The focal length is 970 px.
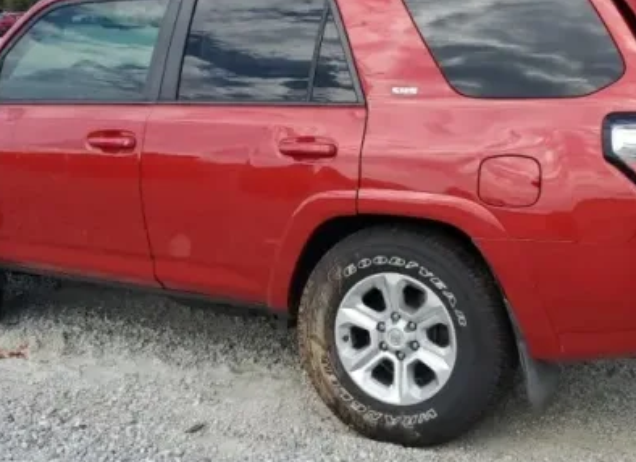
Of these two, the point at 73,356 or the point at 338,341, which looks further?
the point at 73,356

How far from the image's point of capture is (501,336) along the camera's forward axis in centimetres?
349

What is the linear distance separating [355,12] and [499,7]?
1.84ft

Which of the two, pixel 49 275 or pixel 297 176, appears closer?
pixel 297 176

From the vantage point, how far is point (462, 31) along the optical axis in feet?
11.7

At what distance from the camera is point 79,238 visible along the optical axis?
436 cm

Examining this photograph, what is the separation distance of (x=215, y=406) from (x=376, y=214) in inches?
47.2

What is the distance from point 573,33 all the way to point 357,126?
0.84m

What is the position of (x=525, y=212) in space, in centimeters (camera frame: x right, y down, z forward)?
(71, -6, 329)

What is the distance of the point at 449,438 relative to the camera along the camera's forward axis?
3638 mm

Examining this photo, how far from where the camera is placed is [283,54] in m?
3.88

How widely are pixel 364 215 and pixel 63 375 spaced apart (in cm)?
176

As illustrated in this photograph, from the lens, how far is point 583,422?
3.95 m

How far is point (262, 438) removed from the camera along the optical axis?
386 centimetres

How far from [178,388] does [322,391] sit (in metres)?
0.84

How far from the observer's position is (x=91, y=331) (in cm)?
508

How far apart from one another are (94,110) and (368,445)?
1.87 meters

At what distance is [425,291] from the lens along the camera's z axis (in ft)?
11.6

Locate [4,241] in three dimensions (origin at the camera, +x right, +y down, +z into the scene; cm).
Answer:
(-149, 5, 460)

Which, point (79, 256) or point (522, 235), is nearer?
point (522, 235)

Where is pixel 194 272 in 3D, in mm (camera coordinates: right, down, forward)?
(-521, 173, 4086)
